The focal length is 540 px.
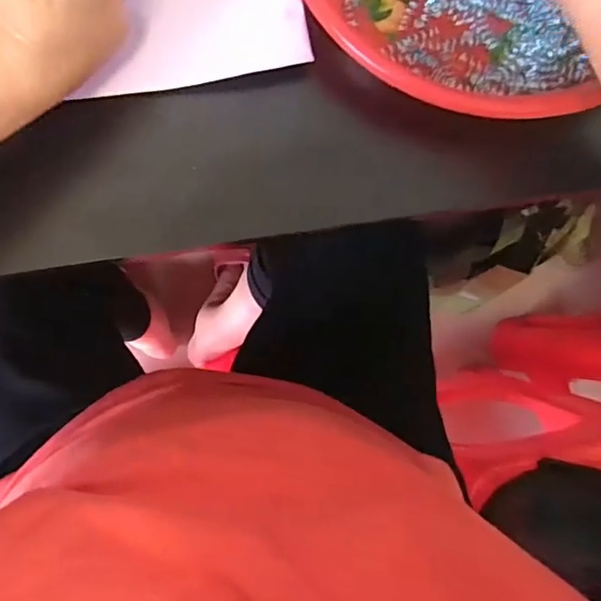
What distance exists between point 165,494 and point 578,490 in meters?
0.530

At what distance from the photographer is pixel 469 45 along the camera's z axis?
12.57 inches

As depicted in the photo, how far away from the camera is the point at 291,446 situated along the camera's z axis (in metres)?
0.306

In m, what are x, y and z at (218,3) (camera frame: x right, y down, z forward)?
(-0.050, -0.170, 0.300)

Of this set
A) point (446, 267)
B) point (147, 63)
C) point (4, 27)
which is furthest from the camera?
point (446, 267)

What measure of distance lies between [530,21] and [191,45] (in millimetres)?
188

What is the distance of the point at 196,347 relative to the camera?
919 mm

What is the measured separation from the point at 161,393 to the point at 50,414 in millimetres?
106

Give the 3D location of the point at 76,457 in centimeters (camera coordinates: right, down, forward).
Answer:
(-14.4, 9.9, 32.4)

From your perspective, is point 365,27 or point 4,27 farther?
point 365,27

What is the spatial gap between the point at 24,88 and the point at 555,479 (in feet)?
2.174

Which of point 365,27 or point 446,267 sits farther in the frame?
point 446,267

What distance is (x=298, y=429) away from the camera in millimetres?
324

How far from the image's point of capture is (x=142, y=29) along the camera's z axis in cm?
29.4

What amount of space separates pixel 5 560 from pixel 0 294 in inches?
11.41

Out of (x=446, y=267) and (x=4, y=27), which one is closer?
(x=4, y=27)

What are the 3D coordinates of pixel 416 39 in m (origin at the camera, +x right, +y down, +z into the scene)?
(0.060, -0.147, 0.315)

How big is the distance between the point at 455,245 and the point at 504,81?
446 millimetres

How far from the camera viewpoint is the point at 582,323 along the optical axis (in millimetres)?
1078

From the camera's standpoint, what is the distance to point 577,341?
109.2cm

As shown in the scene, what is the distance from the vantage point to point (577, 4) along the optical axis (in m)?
0.254

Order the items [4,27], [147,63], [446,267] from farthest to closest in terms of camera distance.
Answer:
[446,267] → [147,63] → [4,27]

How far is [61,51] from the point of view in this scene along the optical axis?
0.227 m
